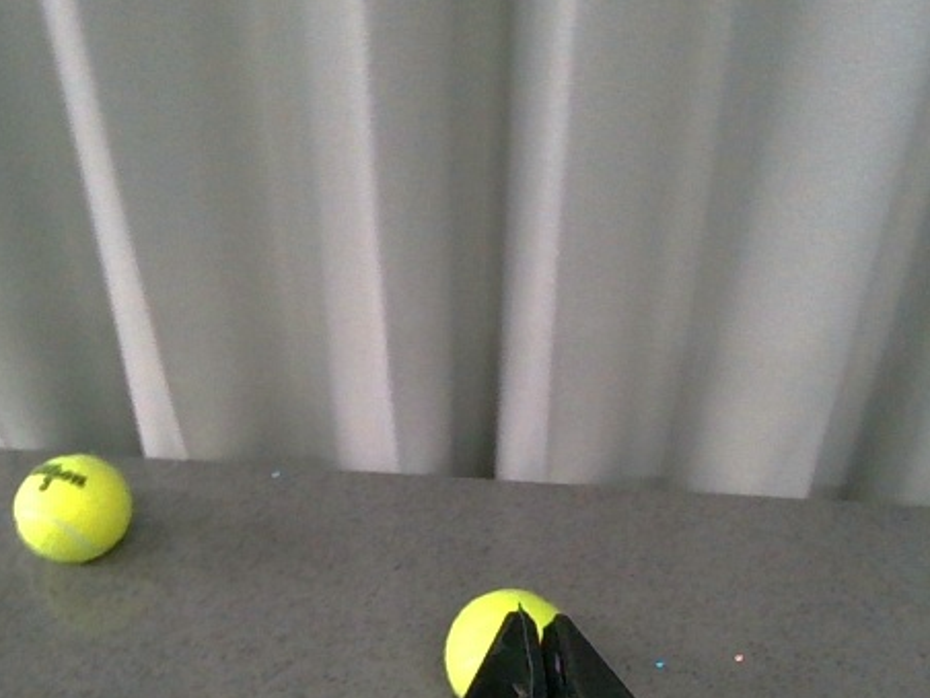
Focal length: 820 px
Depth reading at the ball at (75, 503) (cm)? 50.7cm
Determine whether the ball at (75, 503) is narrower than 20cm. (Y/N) Y
